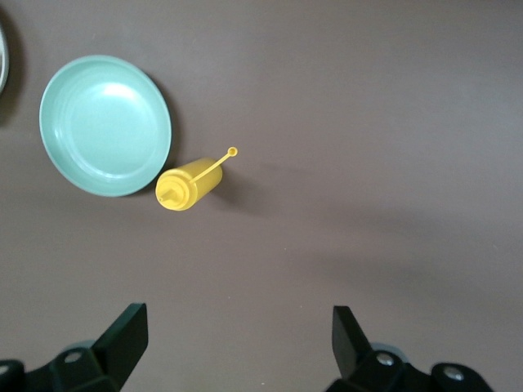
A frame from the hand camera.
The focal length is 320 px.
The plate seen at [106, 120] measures 19.6 centimetres across.
